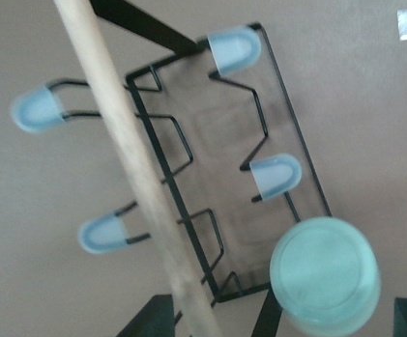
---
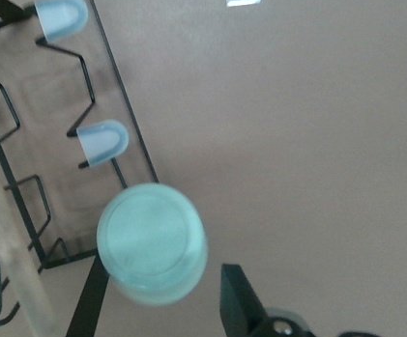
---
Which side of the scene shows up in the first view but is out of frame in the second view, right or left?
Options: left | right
left
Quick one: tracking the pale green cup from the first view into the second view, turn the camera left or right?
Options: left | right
left
